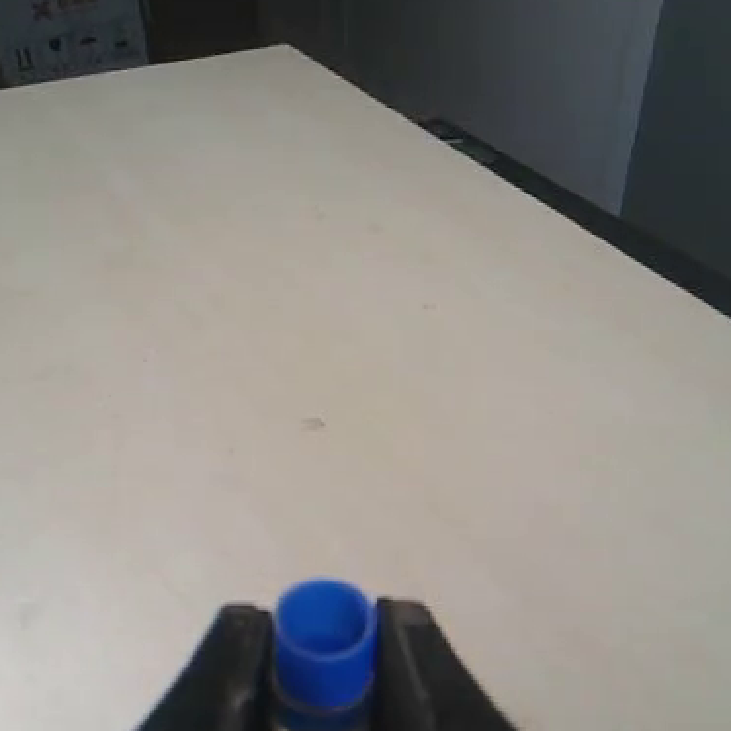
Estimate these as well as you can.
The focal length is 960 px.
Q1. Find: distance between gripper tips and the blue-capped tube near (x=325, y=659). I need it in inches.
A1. 0.6 inches

